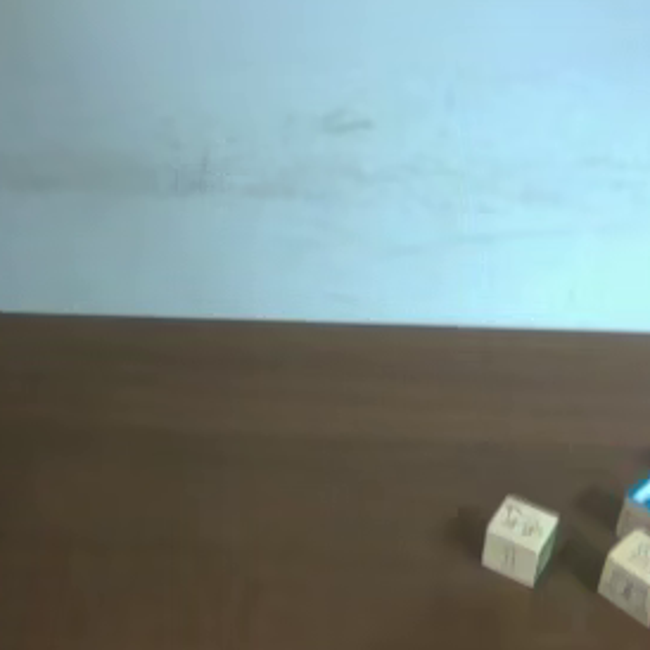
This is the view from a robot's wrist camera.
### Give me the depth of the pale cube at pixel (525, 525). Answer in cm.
around 42.3 centimeters

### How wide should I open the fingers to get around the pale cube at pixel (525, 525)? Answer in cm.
around 3.4 centimeters

